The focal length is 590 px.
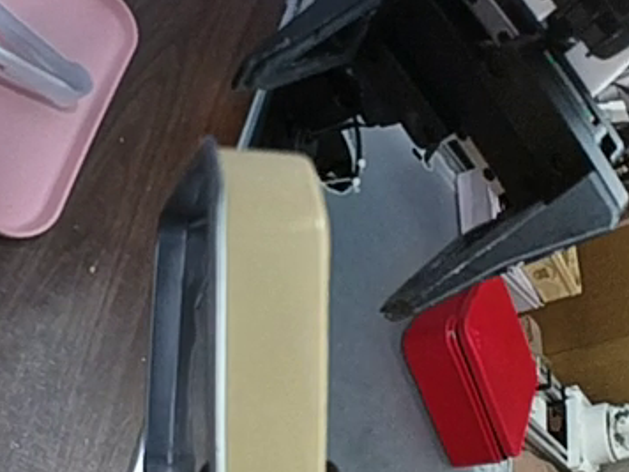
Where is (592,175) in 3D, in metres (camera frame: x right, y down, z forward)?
(0.092, -0.018, 0.182)

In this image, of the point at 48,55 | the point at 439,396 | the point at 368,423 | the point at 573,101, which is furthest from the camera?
the point at 439,396

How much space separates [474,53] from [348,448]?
385 mm

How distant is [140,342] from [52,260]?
3.07 inches

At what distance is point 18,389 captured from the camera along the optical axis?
29.1 centimetres

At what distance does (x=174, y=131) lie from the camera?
44.4 cm

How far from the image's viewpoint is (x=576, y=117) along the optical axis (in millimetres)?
189

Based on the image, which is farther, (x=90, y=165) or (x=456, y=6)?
(x=90, y=165)

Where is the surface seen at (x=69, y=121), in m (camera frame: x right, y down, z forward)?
(-0.160, -0.074, 0.362)

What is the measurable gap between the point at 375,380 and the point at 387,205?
211mm

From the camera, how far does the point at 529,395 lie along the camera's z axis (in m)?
0.684

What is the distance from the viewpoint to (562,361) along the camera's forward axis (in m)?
2.633

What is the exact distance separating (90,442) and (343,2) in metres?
0.277

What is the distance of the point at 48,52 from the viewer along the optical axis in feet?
1.087

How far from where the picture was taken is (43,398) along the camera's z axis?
30.1 cm

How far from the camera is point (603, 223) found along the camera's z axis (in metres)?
0.180

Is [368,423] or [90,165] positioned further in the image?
[368,423]

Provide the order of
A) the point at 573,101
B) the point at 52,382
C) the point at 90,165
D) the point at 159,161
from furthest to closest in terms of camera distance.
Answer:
the point at 159,161 > the point at 90,165 > the point at 52,382 > the point at 573,101

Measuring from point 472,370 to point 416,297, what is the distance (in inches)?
17.47

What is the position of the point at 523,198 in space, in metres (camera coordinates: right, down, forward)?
(0.077, -0.013, 0.210)

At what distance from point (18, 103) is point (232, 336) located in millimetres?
341

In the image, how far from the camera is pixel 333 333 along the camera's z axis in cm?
52.7

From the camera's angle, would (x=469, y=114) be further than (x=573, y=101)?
Yes
